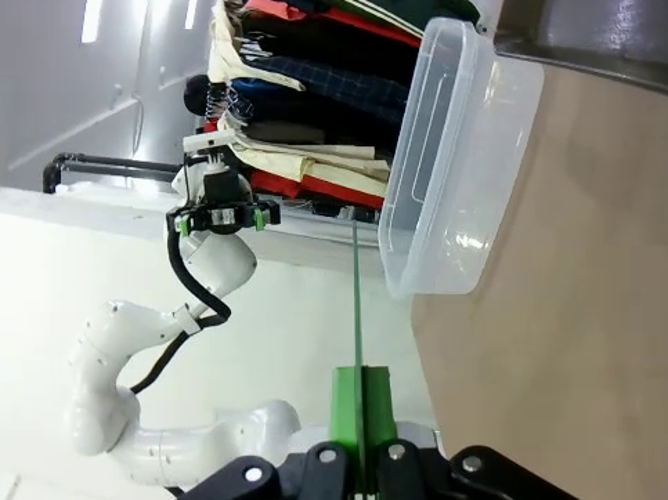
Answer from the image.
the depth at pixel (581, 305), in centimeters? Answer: Maybe 37.1 centimeters.
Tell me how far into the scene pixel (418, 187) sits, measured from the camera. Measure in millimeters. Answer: It's roughly 676 millimeters from the lens.
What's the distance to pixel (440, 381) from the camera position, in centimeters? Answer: Its depth is about 66.8 centimeters.
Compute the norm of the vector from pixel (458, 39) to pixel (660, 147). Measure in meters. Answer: They're about 0.321 meters apart.
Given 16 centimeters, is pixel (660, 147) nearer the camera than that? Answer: No.
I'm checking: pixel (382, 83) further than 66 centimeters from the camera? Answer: Yes.
